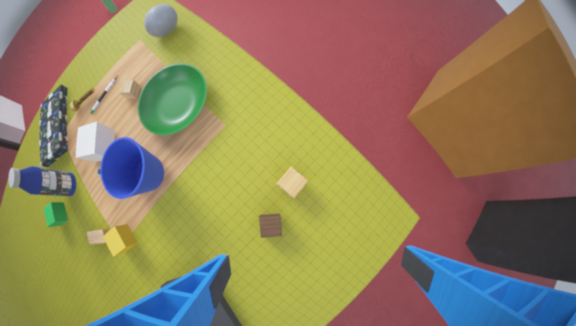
Fingertips to the bowl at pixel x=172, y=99, what's the distance, in meters? Reply in plain English.
About 0.329 meters from the bowl.
Project the fingertip-to-cube at pixel x=130, y=89 vector onto the approach axis: how long is it, in meters? Reply in plain English.
It's 0.190 meters.
L/R offset to the block at pixel x=96, y=236 from the tips, in meters? Reply in plain English.
Maybe 0.344 meters left.
Lining up with the cup — what's the left/right and up/down move for the gripper, in meters? Reply in plain English.
You'd go 0.260 meters left and 0.035 meters up.
How should I move, left or right, to get my gripper in line with the cube at pixel x=120, y=239? Reply in plain English.
Confirmed: left.
